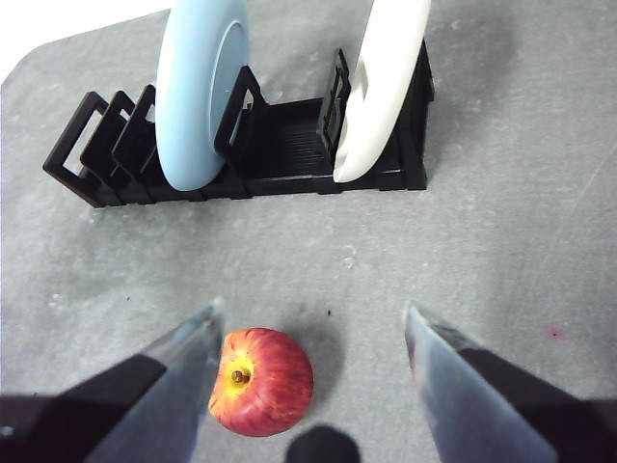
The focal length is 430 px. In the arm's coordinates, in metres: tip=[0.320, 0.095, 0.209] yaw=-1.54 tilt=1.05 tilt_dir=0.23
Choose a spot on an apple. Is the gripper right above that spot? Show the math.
Apple: at (262, 393)
Spot straight below the gripper: (411, 444)
Offset right in the image: about -0.079 m
Offset up in the image: about 0.021 m
Image right, in the arm's axes = (cos(yaw), sin(yaw)) = (cos(-1.54), sin(-1.54)) = (0.031, -1.000)
Image up, in the arm's axes = (-sin(yaw), cos(yaw)) = (1.000, 0.031)
Move = offset right * image right + offset up * image up = -0.079 * (0.031, -1.000) + 0.021 * (1.000, 0.031) = (0.019, 0.080) m
New position = tip + move = (0.320, 0.095) + (0.019, 0.080) = (0.339, 0.175) m
Distance to move = sqrt(0.019^2 + 0.080^2) = 0.082 m
Lined up (within 0.02 m)? 0.082 >= 0.02, so no
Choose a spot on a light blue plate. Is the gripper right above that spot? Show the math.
Light blue plate: at (204, 50)
Spot straight below the gripper: (411, 444)
Offset right in the image: about -0.094 m
Offset up in the image: about 0.236 m
Image right, in the arm's axes = (cos(yaw), sin(yaw)) = (cos(-1.54), sin(-1.54)) = (0.031, -1.000)
Image up, in the arm's axes = (-sin(yaw), cos(yaw)) = (1.000, 0.031)
Move = offset right * image right + offset up * image up = -0.094 * (0.031, -1.000) + 0.236 * (1.000, 0.031) = (0.233, 0.101) m
New position = tip + move = (0.320, 0.095) + (0.233, 0.101) = (0.553, 0.196) m
Distance to move = sqrt(0.233^2 + 0.101^2) = 0.254 m
Lined up (within 0.02 m)? 0.254 >= 0.02, so no
